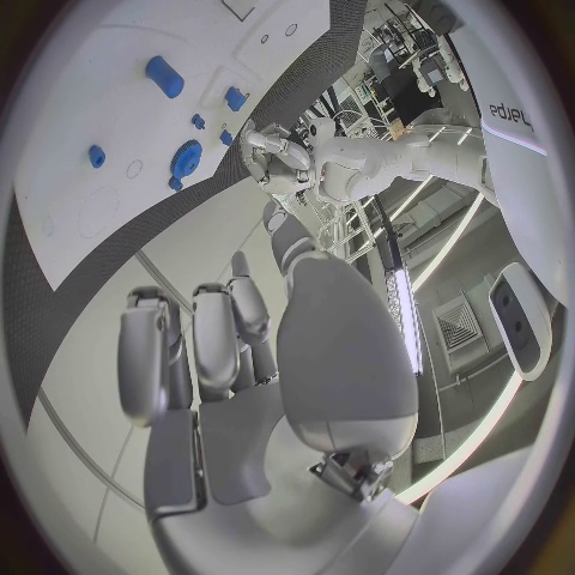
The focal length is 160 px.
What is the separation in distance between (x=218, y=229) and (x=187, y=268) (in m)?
0.353

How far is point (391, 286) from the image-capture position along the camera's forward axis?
2.034 ft

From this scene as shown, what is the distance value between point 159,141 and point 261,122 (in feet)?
1.042

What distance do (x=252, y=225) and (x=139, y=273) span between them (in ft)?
3.116

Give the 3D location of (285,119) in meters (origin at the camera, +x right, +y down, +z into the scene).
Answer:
(0.011, -0.474, 0.452)

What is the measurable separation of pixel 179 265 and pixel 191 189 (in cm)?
84.3

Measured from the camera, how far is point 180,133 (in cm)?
16.5

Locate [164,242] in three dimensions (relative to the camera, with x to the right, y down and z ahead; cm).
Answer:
(-81.6, -25.0, 93.1)

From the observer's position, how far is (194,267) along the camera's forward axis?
3.583 feet

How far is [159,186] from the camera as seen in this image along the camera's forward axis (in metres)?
0.212

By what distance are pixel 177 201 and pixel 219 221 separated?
95.5 centimetres

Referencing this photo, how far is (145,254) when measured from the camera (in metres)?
0.824

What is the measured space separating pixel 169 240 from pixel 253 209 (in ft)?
2.453

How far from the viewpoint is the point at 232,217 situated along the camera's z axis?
4.186 ft

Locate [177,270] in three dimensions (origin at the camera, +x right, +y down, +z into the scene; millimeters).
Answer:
(-738, -99, 1002)

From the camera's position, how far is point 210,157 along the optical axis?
0.971ft

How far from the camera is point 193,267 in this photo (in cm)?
108.7

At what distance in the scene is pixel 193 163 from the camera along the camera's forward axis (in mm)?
224
